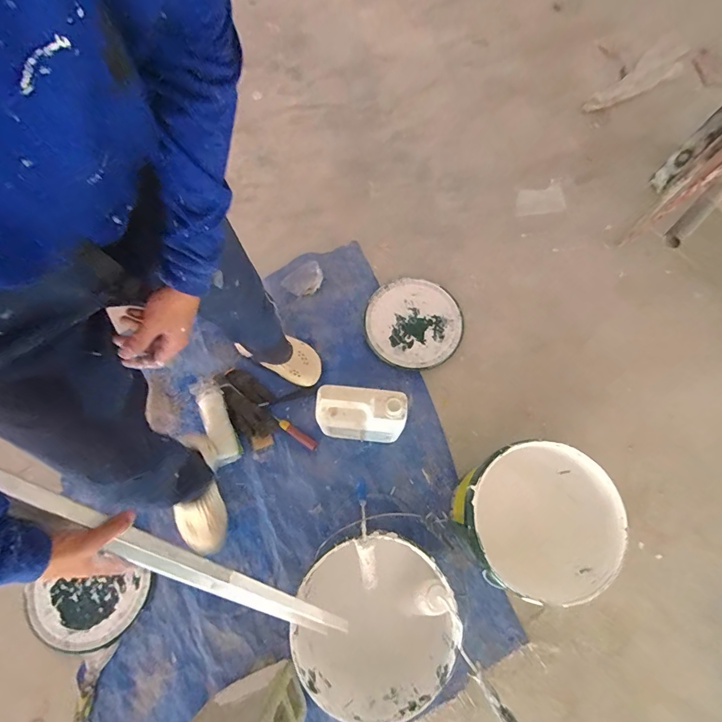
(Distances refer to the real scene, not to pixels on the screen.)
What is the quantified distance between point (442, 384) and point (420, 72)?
1161 mm

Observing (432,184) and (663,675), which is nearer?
(663,675)

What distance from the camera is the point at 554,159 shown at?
59.09 inches

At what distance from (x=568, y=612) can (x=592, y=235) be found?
112.7cm

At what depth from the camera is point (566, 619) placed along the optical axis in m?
0.954

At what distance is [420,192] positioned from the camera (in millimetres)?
1375

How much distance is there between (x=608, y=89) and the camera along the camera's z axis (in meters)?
1.453

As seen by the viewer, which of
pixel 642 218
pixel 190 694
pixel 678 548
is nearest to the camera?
pixel 190 694

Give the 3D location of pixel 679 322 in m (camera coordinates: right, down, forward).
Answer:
(1.007, -0.118, 1.225)

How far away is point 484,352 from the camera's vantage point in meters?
1.194

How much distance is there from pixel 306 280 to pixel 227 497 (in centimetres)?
65.4

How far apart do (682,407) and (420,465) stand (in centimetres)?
79.8

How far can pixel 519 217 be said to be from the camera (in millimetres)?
1311

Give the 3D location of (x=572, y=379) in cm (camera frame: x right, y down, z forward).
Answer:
(63.8, 5.8, 116.9)

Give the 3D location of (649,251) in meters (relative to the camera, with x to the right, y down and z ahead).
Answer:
(0.939, -0.352, 1.279)

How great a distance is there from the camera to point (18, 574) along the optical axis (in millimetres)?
377

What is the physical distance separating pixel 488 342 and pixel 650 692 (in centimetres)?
97.1

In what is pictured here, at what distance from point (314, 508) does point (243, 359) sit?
46.4cm

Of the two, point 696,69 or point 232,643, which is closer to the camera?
point 232,643

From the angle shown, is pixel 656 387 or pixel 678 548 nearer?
pixel 678 548

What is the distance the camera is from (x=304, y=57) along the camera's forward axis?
1.632 metres

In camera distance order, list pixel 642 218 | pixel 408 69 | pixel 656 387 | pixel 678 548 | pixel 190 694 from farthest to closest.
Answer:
pixel 408 69
pixel 642 218
pixel 656 387
pixel 678 548
pixel 190 694

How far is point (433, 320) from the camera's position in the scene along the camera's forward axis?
1187 mm
